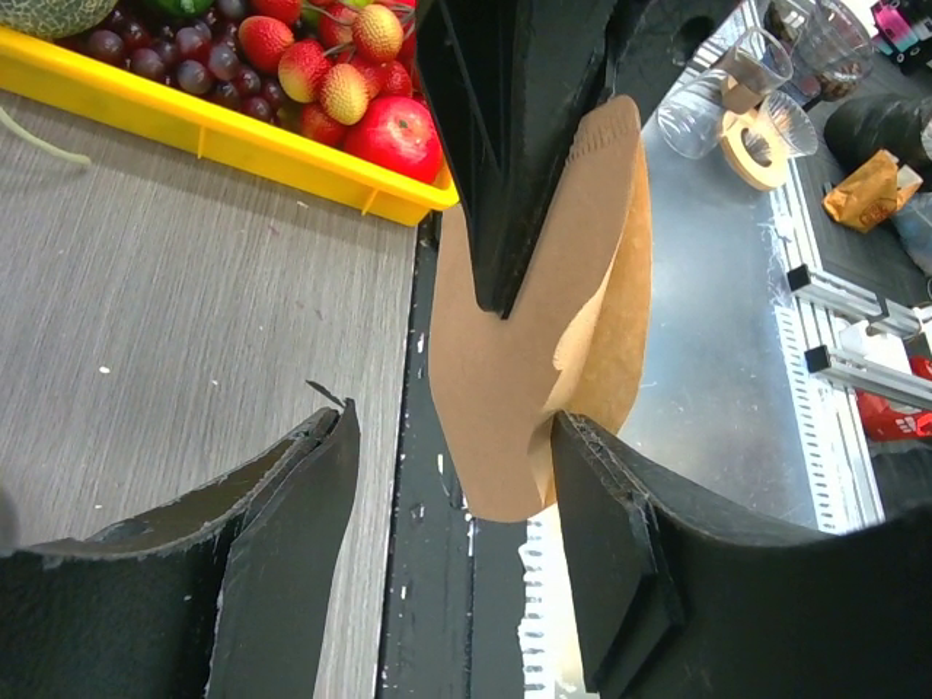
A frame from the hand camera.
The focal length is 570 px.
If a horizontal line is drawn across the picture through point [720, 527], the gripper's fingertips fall above it.
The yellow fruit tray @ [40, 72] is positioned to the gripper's left.
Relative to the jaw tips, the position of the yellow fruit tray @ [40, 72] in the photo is higher.
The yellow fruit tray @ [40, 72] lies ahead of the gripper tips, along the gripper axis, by 273 millimetres.
